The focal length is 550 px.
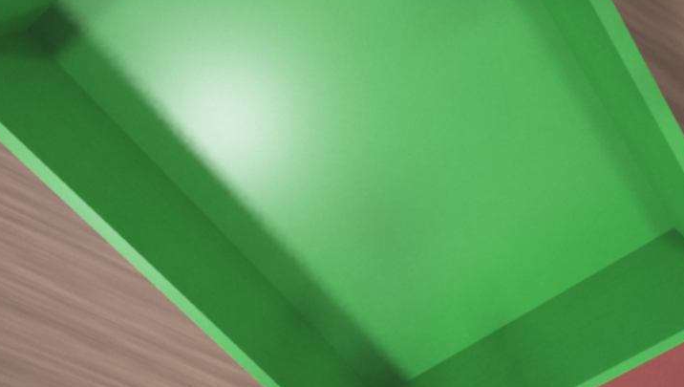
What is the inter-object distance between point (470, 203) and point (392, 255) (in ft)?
0.16

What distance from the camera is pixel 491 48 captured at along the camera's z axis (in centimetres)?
24.9

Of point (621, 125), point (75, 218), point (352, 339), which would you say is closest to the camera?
point (621, 125)

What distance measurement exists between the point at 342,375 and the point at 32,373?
0.19 meters

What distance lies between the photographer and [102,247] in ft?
0.98

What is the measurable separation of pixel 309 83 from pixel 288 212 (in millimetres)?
67

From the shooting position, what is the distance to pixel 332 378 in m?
0.29

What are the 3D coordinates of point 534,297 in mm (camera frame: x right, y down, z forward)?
(107, 58, 300)

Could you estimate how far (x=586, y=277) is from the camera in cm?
29.4

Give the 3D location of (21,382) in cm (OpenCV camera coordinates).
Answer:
(-19.3, 11.4, 33.8)

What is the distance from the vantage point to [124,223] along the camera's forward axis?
0.23 meters

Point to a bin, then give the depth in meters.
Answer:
[370, 179], 0.276 meters

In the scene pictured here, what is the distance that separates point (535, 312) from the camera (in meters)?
0.30

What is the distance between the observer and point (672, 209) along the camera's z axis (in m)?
0.26

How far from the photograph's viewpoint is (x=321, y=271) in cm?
29.8

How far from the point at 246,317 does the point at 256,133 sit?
0.09 m

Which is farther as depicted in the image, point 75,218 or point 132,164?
point 75,218

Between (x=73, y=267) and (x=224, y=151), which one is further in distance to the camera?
(x=73, y=267)
